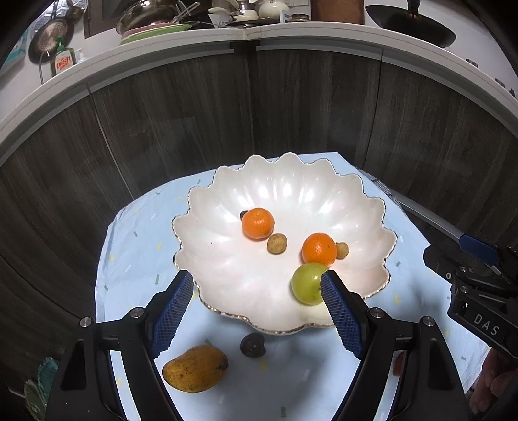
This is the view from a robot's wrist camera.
[request] will need to grip the small brown fruit near (x=277, y=244), how wide is it
Report lengths in m.
[reply] 0.026
[request] Pick the farther one: the pale blue cloth or the dark round fruit near (x=252, y=345).
[reply] pale blue cloth
[request] I'd like the distance from the camera to the green apple. Report lengths in m.
[reply] 0.197
[request] Figure out whether the yellow mango or the scalloped white bowl is nearer the camera.
[reply] yellow mango
